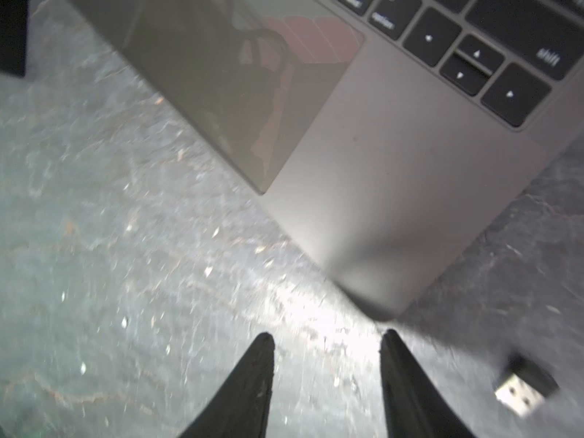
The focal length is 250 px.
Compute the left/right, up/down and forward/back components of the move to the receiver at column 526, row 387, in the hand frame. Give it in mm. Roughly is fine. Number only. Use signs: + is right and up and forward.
83, -19, -1
